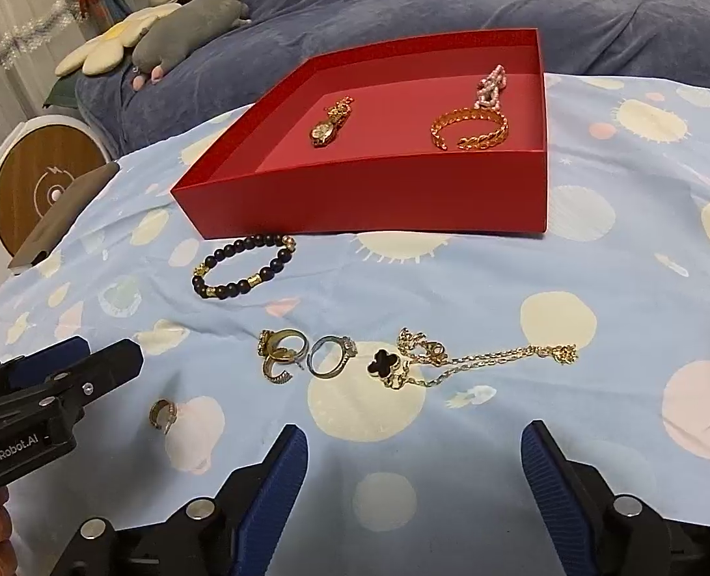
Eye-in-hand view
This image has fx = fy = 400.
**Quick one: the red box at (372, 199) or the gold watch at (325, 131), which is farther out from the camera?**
The gold watch is the more distant one.

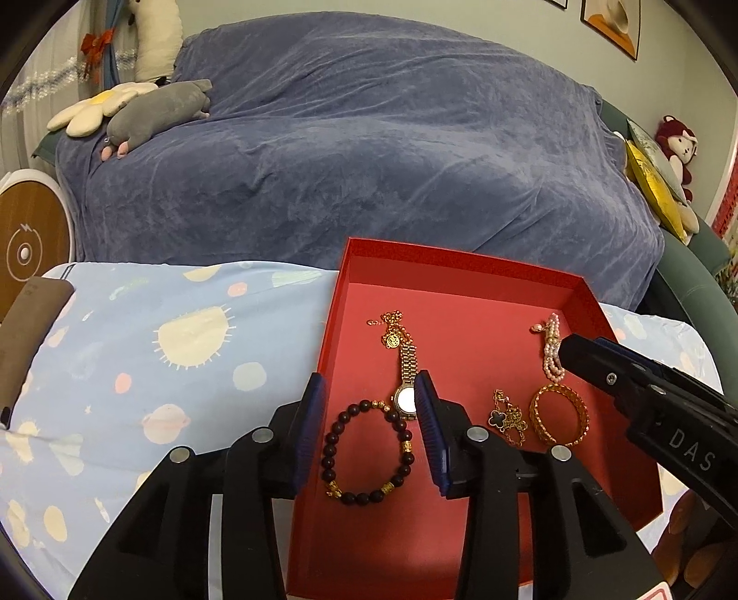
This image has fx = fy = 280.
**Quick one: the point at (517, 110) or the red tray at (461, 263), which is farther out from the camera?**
The point at (517, 110) is the more distant one.

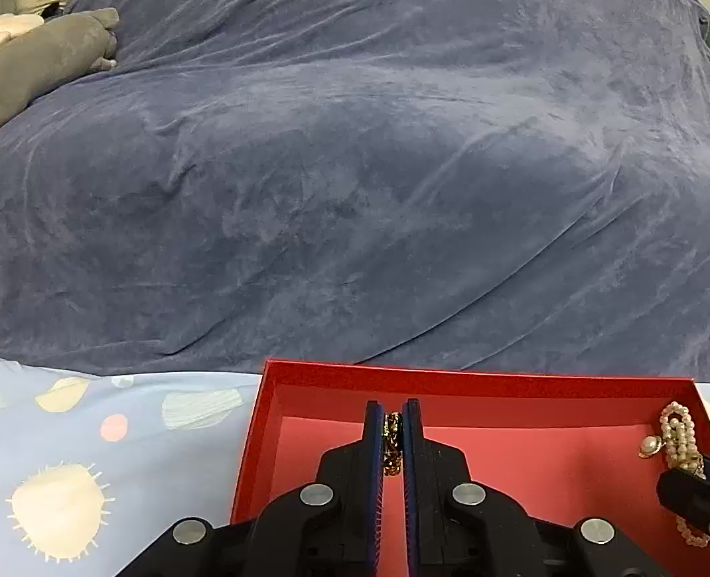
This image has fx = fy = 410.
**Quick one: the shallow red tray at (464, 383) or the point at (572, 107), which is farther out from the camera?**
The point at (572, 107) is the more distant one.

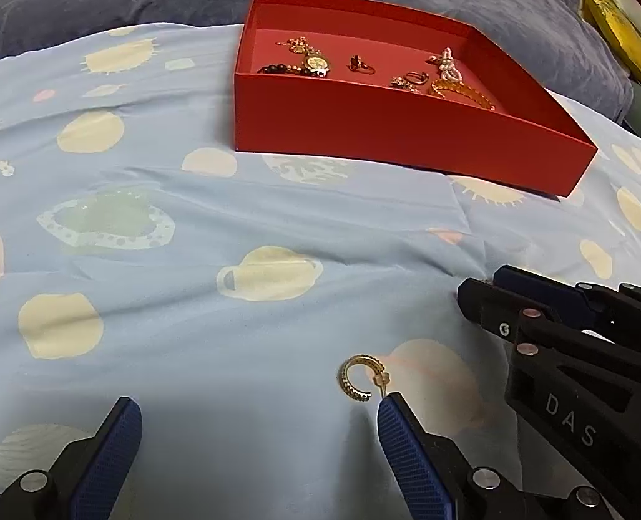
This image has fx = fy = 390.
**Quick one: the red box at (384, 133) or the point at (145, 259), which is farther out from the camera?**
The red box at (384, 133) is the more distant one.

